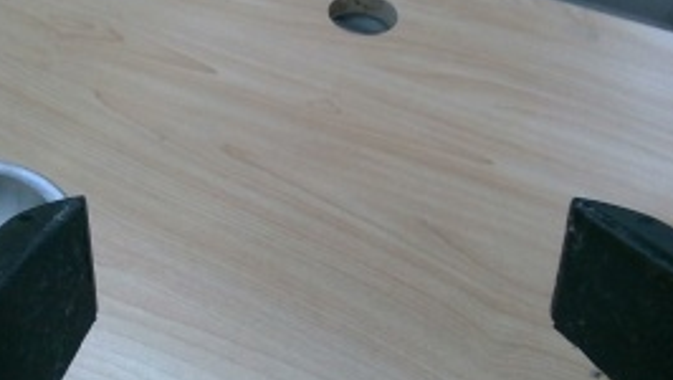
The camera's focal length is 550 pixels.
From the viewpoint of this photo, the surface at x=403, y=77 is 0.36 meters away.
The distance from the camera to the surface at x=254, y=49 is 0.36 meters.
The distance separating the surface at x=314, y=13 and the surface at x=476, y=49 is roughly 0.11 meters.
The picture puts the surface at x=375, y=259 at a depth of 0.28 meters.
